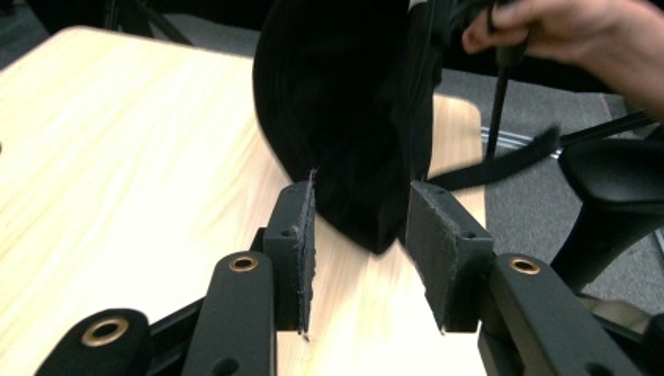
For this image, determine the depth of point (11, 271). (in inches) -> 10.8 in or so.
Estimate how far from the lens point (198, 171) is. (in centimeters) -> 35.0 cm from the camera.
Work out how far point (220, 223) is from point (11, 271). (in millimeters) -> Close to 166 mm.
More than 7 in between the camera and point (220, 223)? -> Yep
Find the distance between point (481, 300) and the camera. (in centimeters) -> 7.6 cm or so.
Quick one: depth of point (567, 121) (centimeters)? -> Around 159.0 cm.
